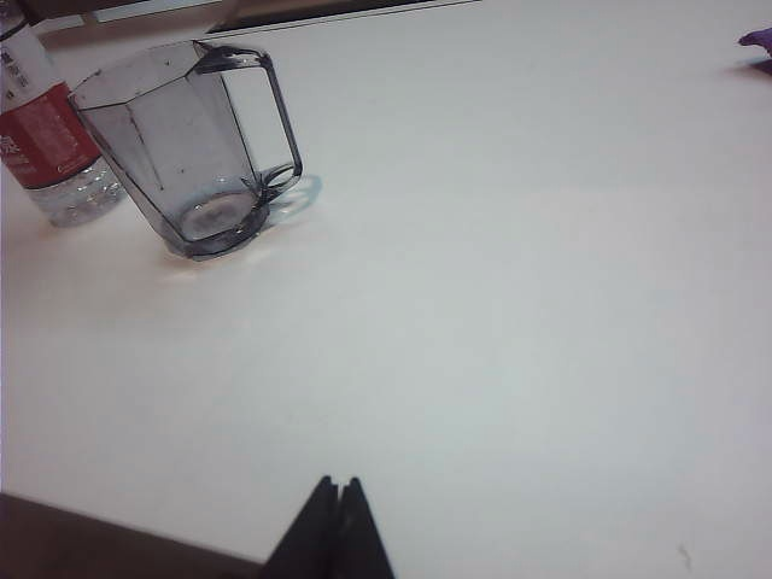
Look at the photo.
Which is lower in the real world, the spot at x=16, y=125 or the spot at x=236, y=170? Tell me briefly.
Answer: It's the spot at x=236, y=170.
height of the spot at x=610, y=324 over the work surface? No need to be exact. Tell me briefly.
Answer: Its height is 0 millimeters.
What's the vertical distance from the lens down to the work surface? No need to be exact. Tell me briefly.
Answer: The camera is at 187 millimeters.
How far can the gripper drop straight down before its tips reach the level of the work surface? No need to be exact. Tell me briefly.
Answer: I'd estimate 99 millimeters.
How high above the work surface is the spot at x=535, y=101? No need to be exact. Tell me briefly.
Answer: Its height is 0 millimeters.
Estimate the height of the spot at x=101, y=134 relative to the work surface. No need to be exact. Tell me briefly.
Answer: Its height is 91 millimeters.
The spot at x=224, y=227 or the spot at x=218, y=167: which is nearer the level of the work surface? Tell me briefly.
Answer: The spot at x=224, y=227 is lower.
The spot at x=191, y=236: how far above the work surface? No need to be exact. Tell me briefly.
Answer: It's 18 millimeters up.
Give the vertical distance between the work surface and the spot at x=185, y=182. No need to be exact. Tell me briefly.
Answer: It's 52 millimeters up.
